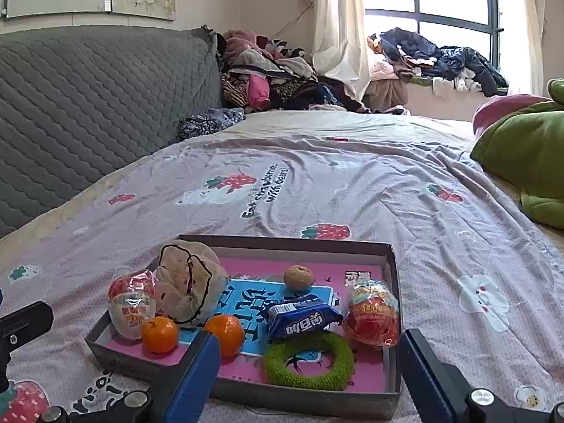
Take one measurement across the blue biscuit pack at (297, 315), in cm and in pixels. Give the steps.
Real size ≈ 5.8 cm
Opposite edges: (268, 323), (331, 307)
Size in pixels = √((331 - 268)² + (323 - 307)²) = 65 px
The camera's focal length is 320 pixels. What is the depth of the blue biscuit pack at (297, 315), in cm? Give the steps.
Depth = focal length · real size / size in pixels = 320 · 5.8 / 65 = 28.6 cm
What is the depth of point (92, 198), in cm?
64.1
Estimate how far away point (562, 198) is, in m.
0.467
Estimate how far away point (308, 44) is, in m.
2.202
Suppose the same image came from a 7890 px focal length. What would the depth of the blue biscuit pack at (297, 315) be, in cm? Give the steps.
Depth = focal length · real size / size in pixels = 7890 · 5.8 / 65 = 704.0 cm
